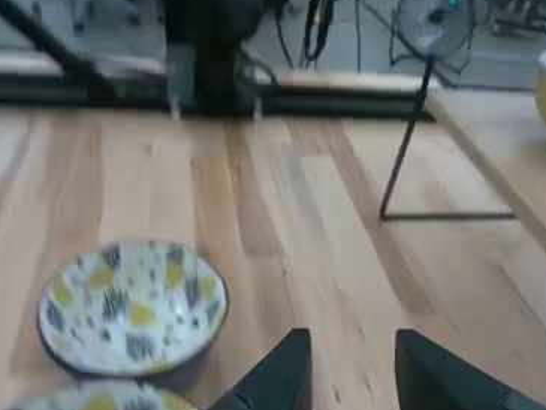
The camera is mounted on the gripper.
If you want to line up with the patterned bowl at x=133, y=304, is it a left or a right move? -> Left
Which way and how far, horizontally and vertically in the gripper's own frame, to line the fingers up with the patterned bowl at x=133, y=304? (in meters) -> Left: 0.143 m, down: 0.106 m
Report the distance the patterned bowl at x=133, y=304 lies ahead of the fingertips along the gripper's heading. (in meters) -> Roughly 0.240 m
